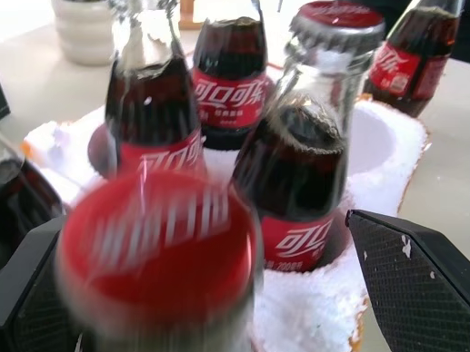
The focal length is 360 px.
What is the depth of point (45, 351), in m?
0.066
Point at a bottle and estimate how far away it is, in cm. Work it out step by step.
Location: (407, 68)
Edges: (394, 24), (452, 49)
Size in pixels = sqrt((452 - 394)**2 + (49 - 24)**2) = 63 px
Real size ~ 5.0 cm
Distance = focal length * real size / size in pixels = 360 * 5.0 / 63 = 28.6 cm
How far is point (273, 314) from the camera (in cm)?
13.9
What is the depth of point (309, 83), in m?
0.127
